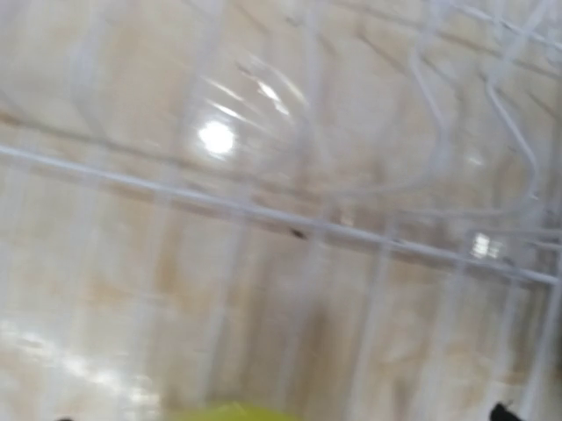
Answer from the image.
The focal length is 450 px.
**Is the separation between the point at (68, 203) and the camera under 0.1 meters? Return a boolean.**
false

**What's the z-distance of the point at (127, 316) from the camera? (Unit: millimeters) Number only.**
189

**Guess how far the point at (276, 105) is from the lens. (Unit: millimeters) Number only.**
196

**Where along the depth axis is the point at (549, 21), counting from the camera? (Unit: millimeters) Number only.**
208

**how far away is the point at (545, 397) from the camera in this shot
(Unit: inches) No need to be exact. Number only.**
8

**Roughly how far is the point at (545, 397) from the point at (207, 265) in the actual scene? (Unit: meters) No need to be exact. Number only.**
0.18

